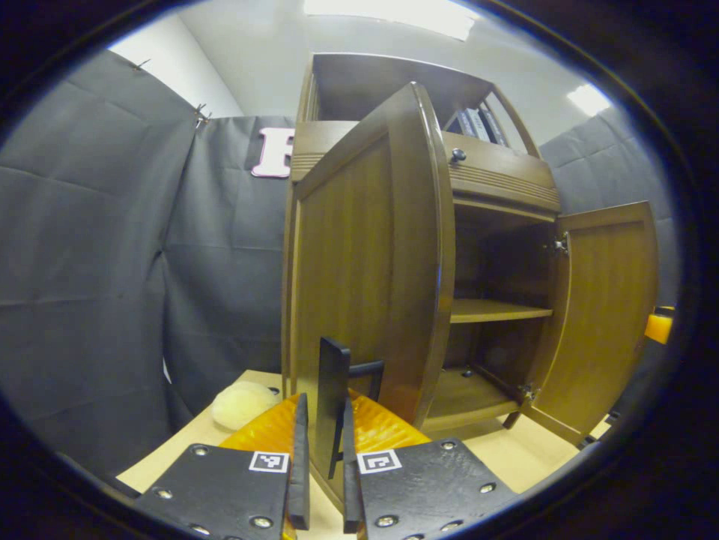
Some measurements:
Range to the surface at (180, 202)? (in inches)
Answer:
6.2 inches.
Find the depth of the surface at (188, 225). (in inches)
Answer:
6.3 inches.
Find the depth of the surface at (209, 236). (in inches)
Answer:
6.5 inches.
